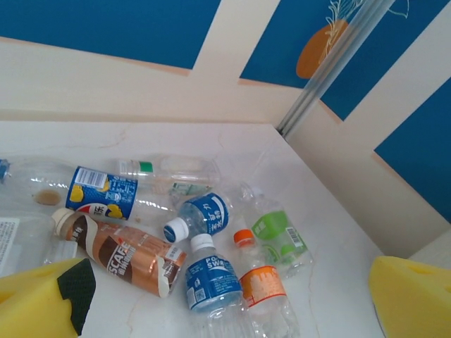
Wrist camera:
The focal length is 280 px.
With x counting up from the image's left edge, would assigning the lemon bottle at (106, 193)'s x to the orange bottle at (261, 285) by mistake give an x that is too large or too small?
too small
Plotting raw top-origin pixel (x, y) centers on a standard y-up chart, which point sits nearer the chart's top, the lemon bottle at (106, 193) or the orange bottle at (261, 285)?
the orange bottle
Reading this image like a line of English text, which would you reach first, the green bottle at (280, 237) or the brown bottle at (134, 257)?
the brown bottle
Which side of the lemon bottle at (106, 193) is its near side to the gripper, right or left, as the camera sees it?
right
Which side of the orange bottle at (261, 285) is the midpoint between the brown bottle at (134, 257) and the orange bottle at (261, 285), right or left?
left
